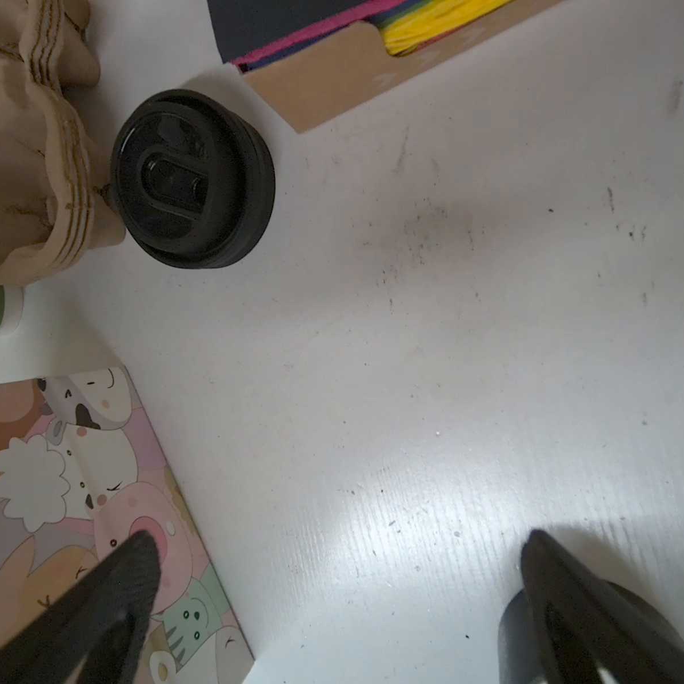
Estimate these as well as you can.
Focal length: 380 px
1. up or down in the picture so the gripper points at the brown cardboard carrier
A) up
B) down
A
2. Would the gripper still be short of the brown cardboard carrier after advancing 100mm in the direction it points?
A) Yes
B) No
A
3. How far must I translate sideways so my jaws align with the brown cardboard carrier in millimetres?
3mm right.
